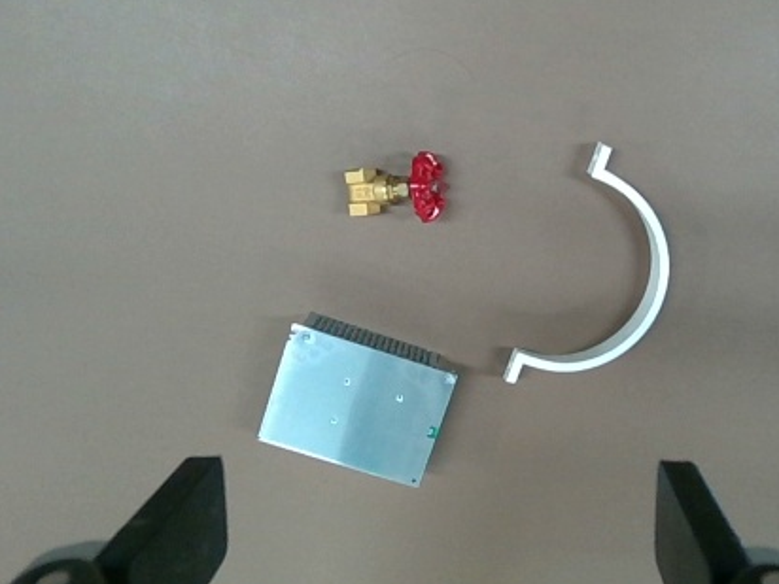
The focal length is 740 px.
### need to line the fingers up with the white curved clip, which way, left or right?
right

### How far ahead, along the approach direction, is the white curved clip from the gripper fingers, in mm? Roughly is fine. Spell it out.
four hundred one millimetres

